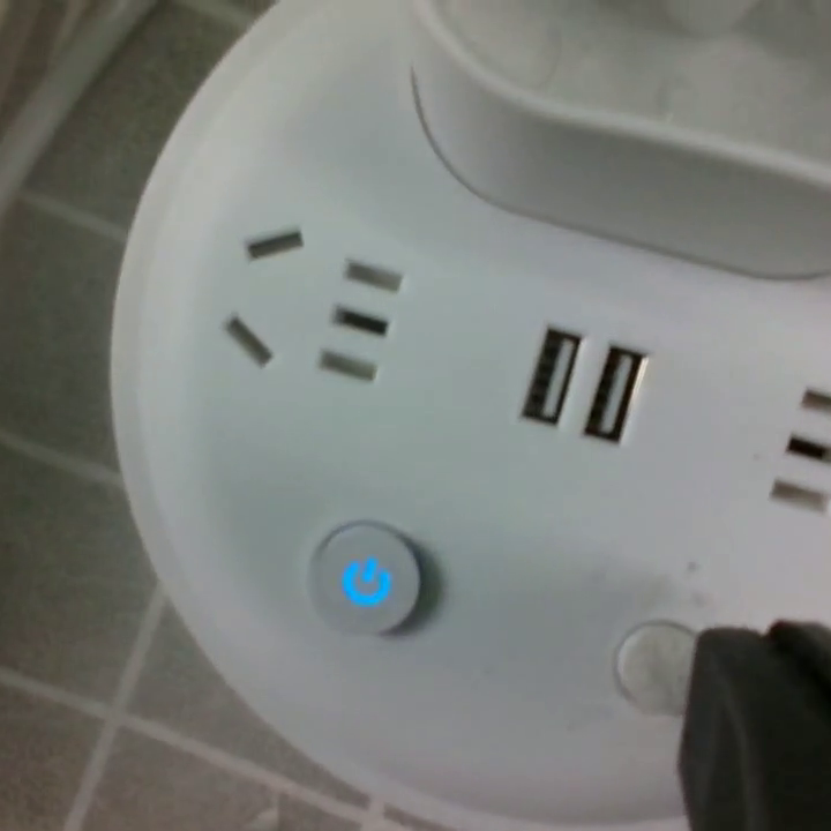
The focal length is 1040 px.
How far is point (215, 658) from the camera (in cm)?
15.9
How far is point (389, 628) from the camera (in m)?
0.153
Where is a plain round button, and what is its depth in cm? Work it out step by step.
Position in the image: (654, 664)
Endpoints: (645, 714), (661, 622)
Size in the image = √((661 − 645)² + (714 − 622)²) = 93 px
True size ≈ 1.4 cm
Depth = focal length × true size / size in the image = 1040 × 1.4 / 93 = 15.7 cm
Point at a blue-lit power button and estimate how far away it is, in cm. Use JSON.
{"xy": [365, 581], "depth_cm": 15.3}
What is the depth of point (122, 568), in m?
0.186
